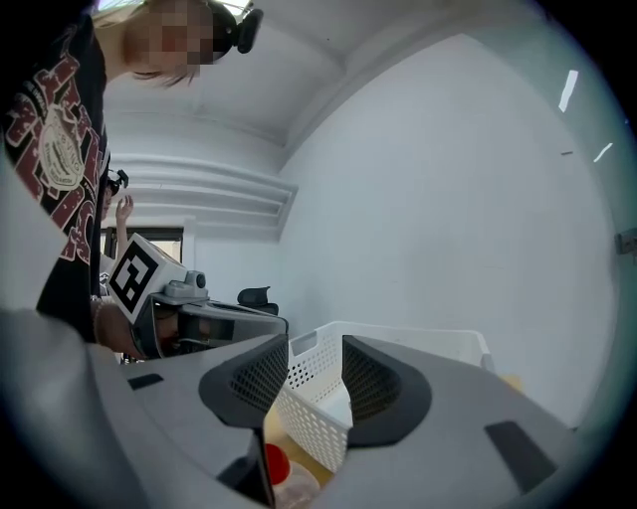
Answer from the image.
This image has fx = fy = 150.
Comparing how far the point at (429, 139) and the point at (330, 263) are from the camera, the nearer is the point at (429, 139).
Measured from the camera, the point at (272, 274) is 1.69 m away.
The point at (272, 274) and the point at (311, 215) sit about 0.83 m from each other.
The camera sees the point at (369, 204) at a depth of 0.88 m.
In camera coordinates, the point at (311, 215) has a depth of 1.33 m.
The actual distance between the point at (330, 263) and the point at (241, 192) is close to 1.13 m.
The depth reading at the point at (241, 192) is 1.34 m.
